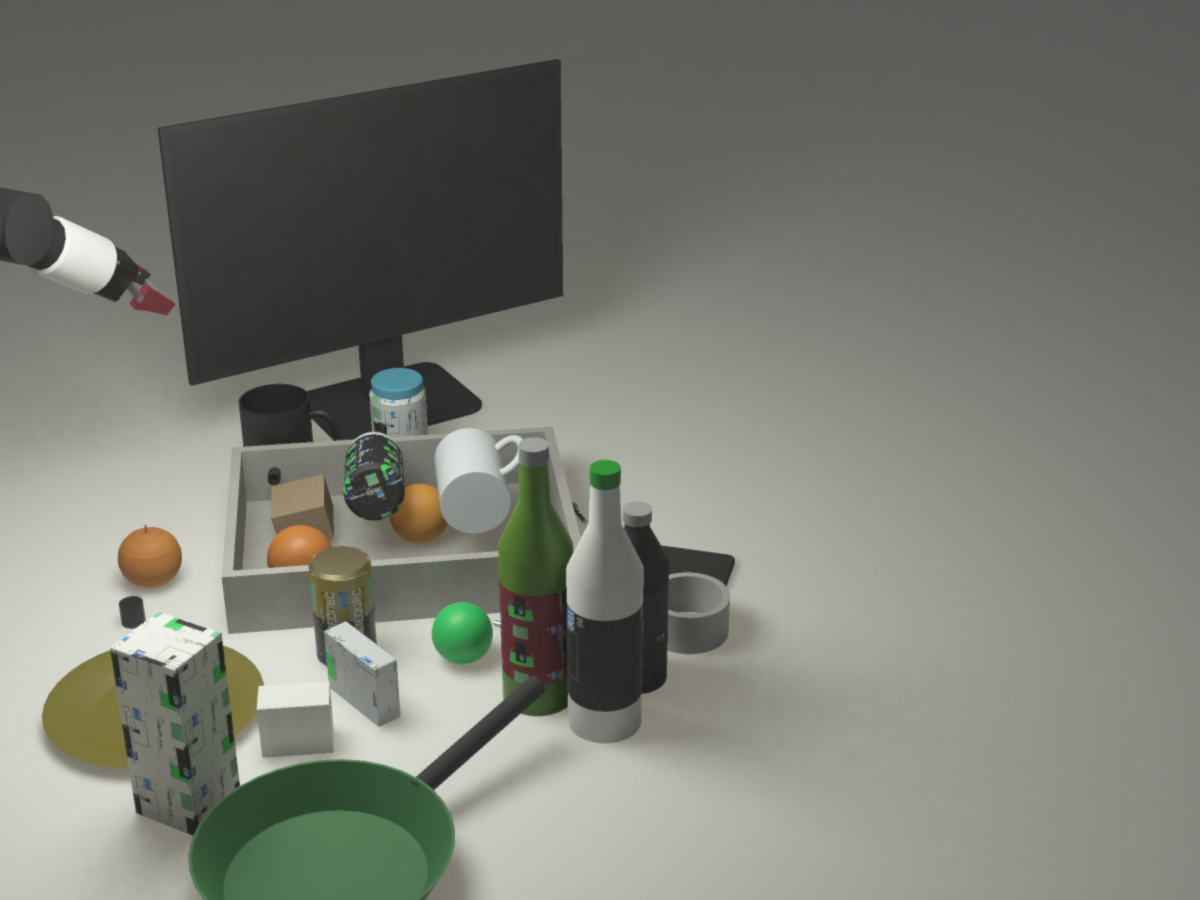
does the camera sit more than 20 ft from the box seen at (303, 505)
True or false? False.
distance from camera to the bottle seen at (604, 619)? About 5.8 ft.
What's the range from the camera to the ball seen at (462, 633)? About 6.3 ft.
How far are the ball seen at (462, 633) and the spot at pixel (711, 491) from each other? About 1.6 ft.
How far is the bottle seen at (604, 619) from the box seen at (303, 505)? About 1.8 ft.
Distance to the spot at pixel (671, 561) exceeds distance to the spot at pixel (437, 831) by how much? About 1.5 ft.
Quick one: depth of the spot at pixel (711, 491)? About 7.5 ft.
